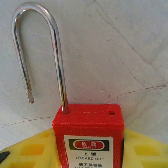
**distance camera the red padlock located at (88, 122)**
7.1 centimetres.

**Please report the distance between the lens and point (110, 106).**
8.4 centimetres.

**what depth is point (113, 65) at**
7.6 centimetres.

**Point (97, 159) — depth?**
7.9 centimetres.

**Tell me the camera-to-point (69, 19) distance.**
7.0 centimetres.

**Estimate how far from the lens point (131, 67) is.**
7.5 centimetres.

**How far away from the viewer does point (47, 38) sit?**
7.6 centimetres.

